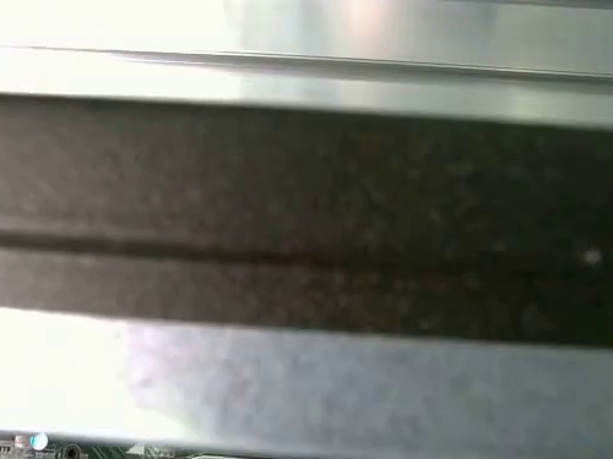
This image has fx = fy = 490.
**Figure out the depth difference between the point at (x=383, y=41) and the closer case wall at (x=302, y=202)
Use cm.**
19.0 centimeters

**Figure out the depth difference between the point at (x=468, y=71) and the closer point at (x=15, y=454)
Use cm.**
4.9 centimeters

**Figure out the depth difference between the point at (x=482, y=50) and the closer point at (x=465, y=359)
Use cm.**
19.0 centimeters

**Which one is closer up, the point at (x=600, y=435) or the point at (x=281, y=91)?**
the point at (x=600, y=435)

**Give me the direct distance from the point at (x=281, y=91) to the case wall at (x=302, y=202). Use cm.**
19.8 centimeters

